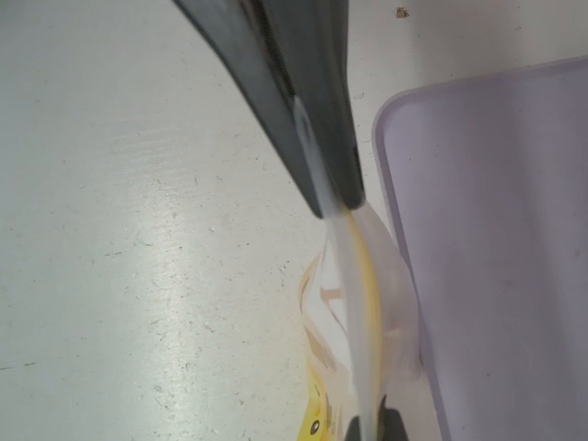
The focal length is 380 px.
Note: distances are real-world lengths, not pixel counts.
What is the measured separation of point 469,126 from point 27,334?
34.4 centimetres

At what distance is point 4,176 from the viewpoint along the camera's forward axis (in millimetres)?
301

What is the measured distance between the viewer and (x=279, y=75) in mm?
77

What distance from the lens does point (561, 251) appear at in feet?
0.864

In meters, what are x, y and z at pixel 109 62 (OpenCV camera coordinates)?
(-0.141, -0.115, 0.314)

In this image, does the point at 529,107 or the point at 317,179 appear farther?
the point at 529,107

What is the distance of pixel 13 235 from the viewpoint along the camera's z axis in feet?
0.956

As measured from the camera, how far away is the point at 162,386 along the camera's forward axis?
0.865ft

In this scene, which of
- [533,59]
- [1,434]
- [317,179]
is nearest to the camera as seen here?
[317,179]

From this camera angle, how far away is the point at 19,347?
0.275 meters

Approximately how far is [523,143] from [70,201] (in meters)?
0.343

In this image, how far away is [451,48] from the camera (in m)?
0.302

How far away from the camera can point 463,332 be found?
25.7 cm

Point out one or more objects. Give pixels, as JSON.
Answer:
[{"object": "bag", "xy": [344, 312]}]

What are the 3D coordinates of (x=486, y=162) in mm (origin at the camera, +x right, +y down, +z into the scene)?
(151, -43, 280)

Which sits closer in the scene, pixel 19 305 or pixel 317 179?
pixel 317 179

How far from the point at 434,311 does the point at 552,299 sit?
88 millimetres

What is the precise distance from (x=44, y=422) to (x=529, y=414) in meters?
0.318
